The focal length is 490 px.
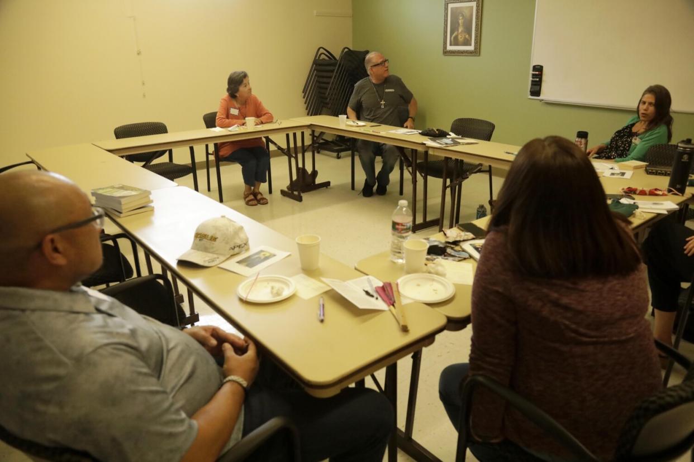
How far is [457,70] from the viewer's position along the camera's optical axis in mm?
5645

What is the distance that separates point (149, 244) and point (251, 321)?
2.45ft

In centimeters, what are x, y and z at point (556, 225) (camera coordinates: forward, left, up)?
(102, -44, 1)

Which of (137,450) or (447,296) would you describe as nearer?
(137,450)

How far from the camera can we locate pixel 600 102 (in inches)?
178

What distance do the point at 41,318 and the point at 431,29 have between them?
18.9 feet

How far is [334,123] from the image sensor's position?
15.6ft

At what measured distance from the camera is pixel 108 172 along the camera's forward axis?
300cm

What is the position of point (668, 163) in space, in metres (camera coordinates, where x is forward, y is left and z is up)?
(2.99, -1.96, 0.42)

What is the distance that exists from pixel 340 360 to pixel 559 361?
48 centimetres

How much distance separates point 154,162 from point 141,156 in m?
1.28

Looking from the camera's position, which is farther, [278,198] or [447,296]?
[278,198]

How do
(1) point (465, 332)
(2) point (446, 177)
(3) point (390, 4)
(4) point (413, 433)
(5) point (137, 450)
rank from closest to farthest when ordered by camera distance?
(5) point (137, 450) → (4) point (413, 433) → (1) point (465, 332) → (2) point (446, 177) → (3) point (390, 4)

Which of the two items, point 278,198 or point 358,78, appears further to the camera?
point 358,78

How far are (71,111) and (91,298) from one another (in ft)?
16.1

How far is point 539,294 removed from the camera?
1.01 meters

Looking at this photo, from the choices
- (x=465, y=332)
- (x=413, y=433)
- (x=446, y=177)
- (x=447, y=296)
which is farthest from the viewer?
(x=446, y=177)

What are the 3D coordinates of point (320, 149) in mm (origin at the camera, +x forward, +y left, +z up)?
(6250, 339, 1047)

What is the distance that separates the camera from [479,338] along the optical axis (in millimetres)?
1105

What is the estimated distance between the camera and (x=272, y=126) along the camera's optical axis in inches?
176

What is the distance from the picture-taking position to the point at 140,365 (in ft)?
3.10

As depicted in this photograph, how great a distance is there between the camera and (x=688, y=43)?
3893 millimetres

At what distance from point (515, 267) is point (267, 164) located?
3931 mm
